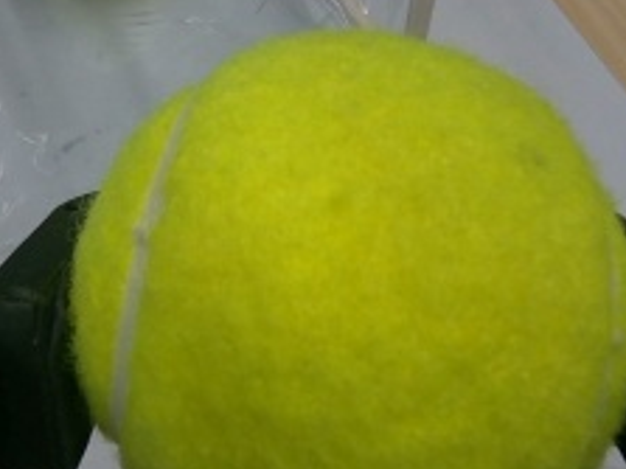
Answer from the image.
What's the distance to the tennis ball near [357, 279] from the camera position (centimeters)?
Roughly 5.5 cm from the viewpoint.
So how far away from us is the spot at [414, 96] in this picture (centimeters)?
Estimated at 6.3 cm.
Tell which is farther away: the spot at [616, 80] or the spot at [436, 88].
Probably the spot at [616, 80].
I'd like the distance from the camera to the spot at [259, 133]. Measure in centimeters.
The spot at [259, 133] sits about 6.0 cm away.
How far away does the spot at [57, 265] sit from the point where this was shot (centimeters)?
7.5 cm, roughly.
